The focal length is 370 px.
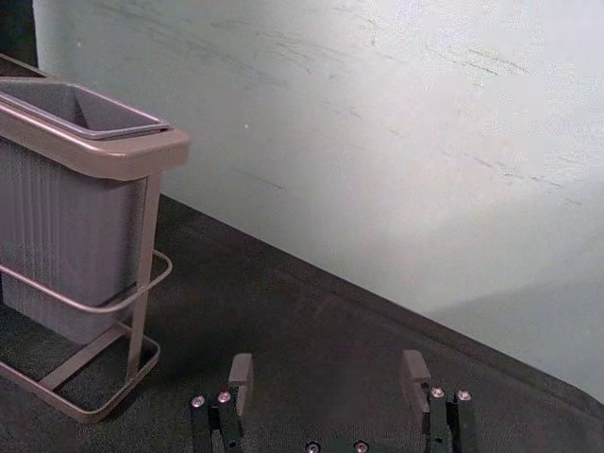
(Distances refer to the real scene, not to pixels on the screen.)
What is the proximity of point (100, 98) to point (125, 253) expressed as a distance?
0.08 metres

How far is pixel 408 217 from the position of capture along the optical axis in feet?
2.26

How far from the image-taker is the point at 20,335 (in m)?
0.24

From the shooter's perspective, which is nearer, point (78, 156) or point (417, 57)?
point (78, 156)

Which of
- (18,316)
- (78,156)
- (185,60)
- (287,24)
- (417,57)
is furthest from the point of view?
(185,60)

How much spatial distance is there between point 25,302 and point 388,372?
0.878 ft

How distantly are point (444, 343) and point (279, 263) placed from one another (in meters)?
0.19

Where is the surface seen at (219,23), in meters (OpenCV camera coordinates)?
(-0.148, -0.371, 0.669)

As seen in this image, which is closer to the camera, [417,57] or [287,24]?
[417,57]

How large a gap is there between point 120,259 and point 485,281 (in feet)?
2.18

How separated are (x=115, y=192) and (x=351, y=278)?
648mm

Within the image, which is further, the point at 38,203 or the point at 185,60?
the point at 185,60

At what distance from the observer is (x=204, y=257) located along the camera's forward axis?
383 millimetres

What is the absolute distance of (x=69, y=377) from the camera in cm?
22.3

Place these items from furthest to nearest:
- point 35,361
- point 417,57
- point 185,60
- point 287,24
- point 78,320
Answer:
1. point 185,60
2. point 287,24
3. point 417,57
4. point 35,361
5. point 78,320

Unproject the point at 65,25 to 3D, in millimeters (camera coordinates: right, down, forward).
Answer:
(-495, -424, 774)

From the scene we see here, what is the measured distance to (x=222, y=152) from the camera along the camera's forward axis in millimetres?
762

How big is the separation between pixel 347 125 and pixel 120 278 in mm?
541

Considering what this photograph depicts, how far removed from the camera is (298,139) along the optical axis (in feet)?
2.30

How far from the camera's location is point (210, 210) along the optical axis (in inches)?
32.40

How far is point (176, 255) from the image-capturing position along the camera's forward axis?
0.37 metres

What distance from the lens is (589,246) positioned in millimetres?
609

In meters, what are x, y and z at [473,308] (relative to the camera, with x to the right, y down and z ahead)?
(0.331, 0.155, 0.711)
